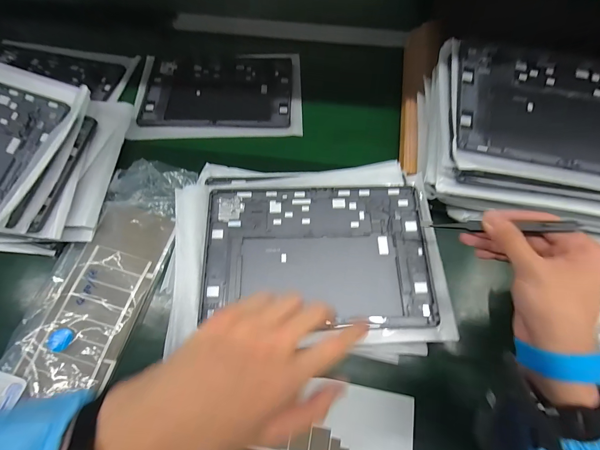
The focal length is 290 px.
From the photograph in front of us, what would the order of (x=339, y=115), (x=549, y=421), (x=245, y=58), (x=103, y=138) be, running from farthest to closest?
(x=245, y=58) → (x=339, y=115) → (x=103, y=138) → (x=549, y=421)

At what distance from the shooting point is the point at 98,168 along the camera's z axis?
1.318 ft

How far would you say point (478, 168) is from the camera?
334 mm

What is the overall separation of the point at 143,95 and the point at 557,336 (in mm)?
626

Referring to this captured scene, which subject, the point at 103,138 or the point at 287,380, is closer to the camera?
the point at 287,380

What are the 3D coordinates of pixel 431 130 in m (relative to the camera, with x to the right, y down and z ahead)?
(0.176, -0.127, 0.394)

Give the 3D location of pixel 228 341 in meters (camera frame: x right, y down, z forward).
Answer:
(-0.044, 0.072, 0.181)

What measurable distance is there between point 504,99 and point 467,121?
0.06 metres

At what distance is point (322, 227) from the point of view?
0.35 m

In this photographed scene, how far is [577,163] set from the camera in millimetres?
338

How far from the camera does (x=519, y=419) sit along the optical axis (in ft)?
0.71

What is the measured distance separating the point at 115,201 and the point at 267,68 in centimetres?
35.2

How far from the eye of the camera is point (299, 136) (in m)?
0.49

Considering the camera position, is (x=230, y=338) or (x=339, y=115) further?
(x=339, y=115)

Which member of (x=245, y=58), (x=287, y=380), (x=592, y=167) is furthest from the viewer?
(x=245, y=58)

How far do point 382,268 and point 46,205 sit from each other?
1.372ft

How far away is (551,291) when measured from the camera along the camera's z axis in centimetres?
22.8

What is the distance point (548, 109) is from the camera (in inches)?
14.22

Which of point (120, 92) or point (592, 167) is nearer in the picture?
point (592, 167)

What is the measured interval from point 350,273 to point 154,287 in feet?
0.83

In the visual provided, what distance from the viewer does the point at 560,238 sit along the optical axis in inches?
9.80

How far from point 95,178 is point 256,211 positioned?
235 millimetres

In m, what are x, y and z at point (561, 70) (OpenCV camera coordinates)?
(0.339, -0.200, 0.379)
